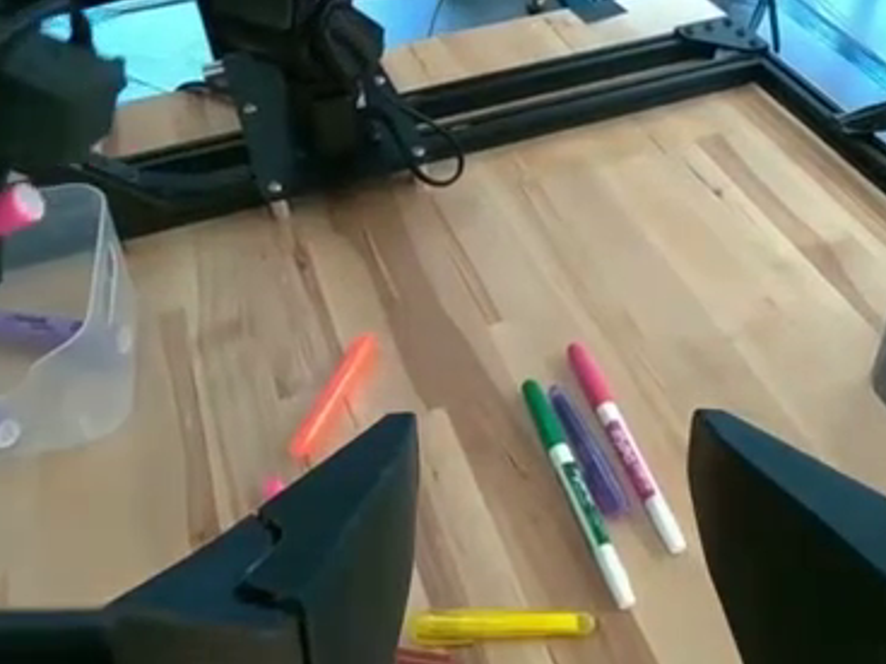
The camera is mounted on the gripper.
how much to nudge the hand left or right for the pink marker at [10, 210]
(in meters) Number only. Count right as positive.
=> -0.22
Is the green marker at [540, 412] less than 0.6 metres away from the gripper tips or not? True or false?
=> True.
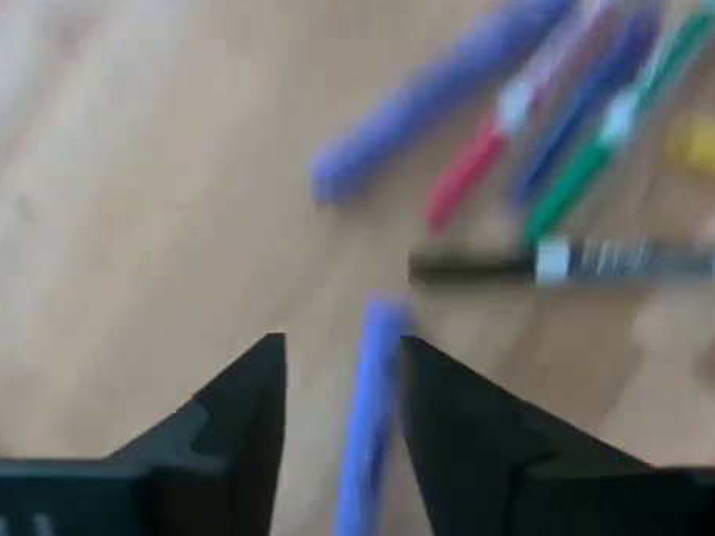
Is the purple marker at [388, 315] less than 0.048 metres away from the gripper tips or not? True or false?
=> False.
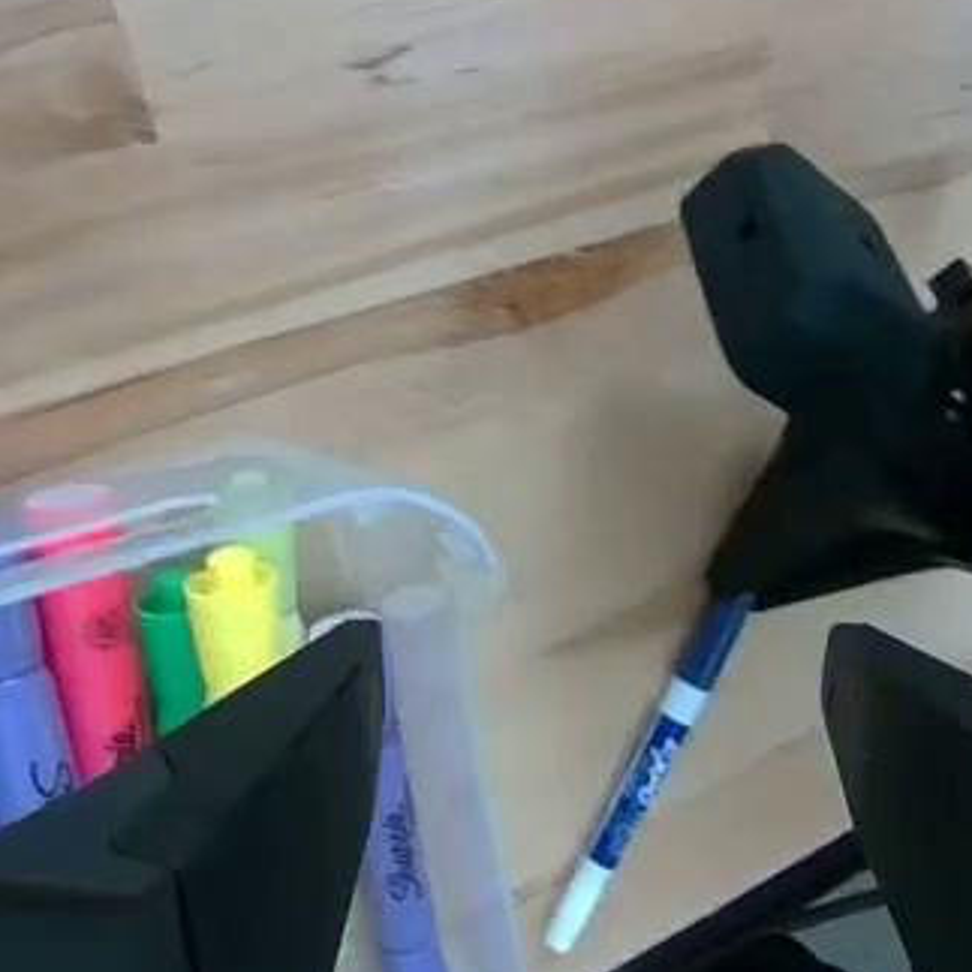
Is the red marker less than 0.06 metres away from the gripper tips or not? True or false?
=> False.
